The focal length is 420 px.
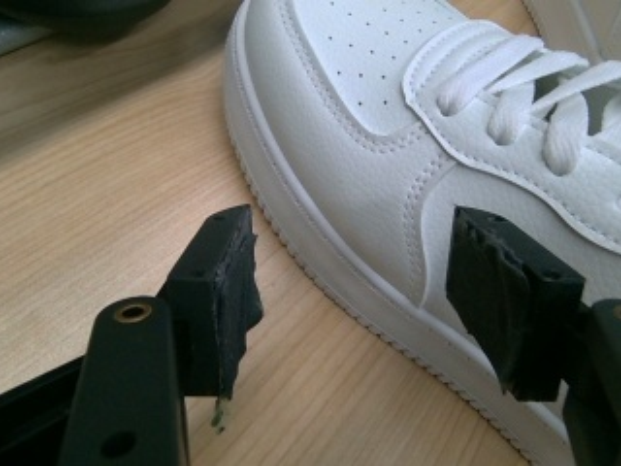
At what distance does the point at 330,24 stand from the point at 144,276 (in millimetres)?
104

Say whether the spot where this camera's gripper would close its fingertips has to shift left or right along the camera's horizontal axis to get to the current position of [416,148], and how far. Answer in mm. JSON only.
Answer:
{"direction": "right", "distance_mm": 20}

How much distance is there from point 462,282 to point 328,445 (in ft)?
0.258

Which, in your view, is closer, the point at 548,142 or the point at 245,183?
the point at 548,142

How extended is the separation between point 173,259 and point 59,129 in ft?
0.217

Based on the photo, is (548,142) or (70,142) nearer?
(548,142)

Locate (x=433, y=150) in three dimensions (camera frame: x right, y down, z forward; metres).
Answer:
(0.035, -0.023, 0.118)

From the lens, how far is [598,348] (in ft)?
0.209

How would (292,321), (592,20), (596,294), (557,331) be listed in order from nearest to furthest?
(557,331), (596,294), (292,321), (592,20)

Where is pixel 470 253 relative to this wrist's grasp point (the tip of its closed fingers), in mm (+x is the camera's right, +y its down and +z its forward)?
(24, 2, -22)

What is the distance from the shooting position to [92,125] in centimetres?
16.0

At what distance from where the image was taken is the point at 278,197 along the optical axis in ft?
0.485

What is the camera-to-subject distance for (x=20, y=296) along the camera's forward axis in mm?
131

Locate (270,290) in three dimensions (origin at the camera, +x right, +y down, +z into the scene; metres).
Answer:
(-0.014, 0.021, 0.153)

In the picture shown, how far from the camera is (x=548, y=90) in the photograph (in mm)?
122

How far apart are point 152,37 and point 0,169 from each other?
8.4 centimetres

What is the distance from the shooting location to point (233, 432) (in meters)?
0.132

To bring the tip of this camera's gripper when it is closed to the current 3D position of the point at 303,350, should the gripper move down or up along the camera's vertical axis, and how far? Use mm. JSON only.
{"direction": "down", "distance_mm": 39}

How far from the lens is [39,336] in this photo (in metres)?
0.128

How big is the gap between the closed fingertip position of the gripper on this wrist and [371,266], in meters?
0.026

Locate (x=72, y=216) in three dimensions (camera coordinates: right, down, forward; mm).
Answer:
(-82, -6, 144)

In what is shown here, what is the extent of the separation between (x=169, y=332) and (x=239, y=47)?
0.120 m

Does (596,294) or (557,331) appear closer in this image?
(557,331)

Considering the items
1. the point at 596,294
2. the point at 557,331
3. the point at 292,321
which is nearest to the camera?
the point at 557,331

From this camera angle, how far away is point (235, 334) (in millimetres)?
85

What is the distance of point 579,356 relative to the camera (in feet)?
0.229

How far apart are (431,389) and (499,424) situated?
26mm
